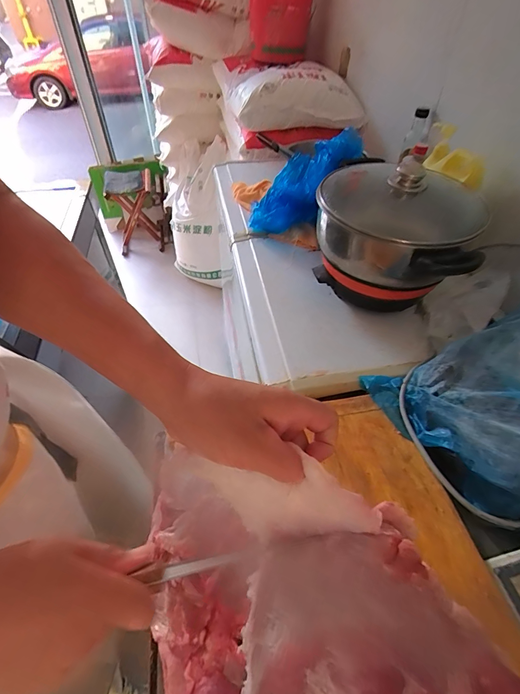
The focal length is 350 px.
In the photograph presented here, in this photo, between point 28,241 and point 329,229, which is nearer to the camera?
point 28,241

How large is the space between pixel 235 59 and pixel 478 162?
1.284m

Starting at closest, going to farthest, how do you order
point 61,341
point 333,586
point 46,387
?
point 333,586
point 61,341
point 46,387

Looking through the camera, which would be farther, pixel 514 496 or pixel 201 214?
pixel 201 214

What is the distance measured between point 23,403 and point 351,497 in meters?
0.365

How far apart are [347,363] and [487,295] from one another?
0.970ft

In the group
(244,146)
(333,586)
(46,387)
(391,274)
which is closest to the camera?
(333,586)

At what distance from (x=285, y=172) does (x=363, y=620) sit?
3.050ft

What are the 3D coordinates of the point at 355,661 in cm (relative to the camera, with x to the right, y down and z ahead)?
(6.4, 21.0, 23.6)

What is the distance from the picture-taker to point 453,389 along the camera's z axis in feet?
1.707

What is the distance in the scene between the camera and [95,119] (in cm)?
225.1

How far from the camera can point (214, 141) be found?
1840mm

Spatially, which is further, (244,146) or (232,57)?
(232,57)

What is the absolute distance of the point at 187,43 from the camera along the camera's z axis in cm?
155.8

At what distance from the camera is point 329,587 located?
26.4 cm

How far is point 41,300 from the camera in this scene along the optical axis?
274 millimetres

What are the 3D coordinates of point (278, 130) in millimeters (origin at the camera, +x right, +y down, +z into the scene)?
(68, -773, 1263)

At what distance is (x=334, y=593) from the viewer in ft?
0.858

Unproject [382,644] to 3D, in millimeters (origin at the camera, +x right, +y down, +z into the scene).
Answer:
(85, 205, 244)

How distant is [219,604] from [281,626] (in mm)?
89

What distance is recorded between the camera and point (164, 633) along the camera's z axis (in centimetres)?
34.3

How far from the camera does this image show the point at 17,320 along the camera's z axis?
29.3cm

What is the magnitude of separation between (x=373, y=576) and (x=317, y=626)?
56 mm
